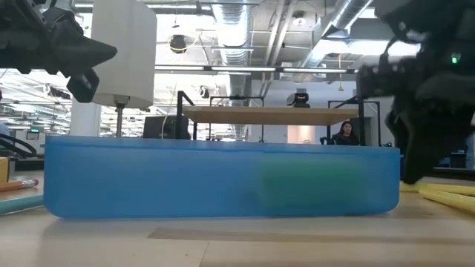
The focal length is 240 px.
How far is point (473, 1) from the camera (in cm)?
24.6
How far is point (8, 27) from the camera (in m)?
0.377
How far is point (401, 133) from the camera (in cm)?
30.9
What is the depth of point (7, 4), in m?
0.286
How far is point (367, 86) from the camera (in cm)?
28.1
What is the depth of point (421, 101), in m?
0.254
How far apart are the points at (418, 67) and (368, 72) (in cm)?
5.0
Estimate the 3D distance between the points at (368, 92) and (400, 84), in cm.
3.4
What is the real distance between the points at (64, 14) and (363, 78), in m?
0.457
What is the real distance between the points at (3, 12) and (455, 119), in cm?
59.0
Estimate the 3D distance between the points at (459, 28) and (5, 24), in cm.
60.1
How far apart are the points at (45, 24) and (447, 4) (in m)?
0.479
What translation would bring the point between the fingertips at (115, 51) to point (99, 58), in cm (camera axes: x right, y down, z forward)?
-2.1, 1.2, -0.6
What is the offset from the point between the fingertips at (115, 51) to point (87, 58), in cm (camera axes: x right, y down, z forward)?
-4.0, 1.2, -0.4
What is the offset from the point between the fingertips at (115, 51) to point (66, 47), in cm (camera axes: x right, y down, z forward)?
-5.5, 0.5, -3.1
